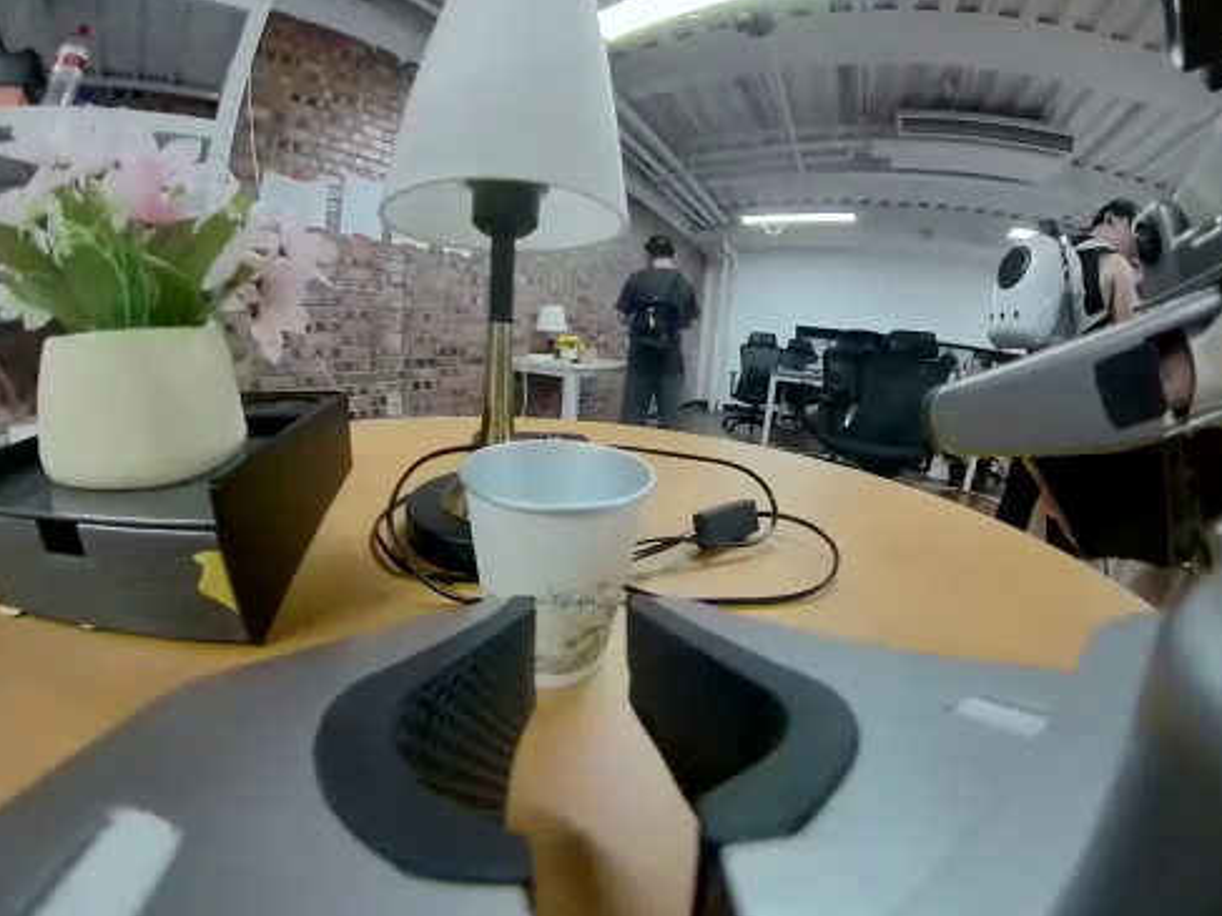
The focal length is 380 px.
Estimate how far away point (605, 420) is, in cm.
361.6
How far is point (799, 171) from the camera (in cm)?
274.1
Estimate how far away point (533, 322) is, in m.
2.585
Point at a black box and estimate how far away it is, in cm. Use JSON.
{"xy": [257, 515], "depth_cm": 14.1}
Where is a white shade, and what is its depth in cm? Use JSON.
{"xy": [513, 99], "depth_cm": 15.4}
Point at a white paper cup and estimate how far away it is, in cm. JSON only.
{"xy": [558, 510], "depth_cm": 10.9}
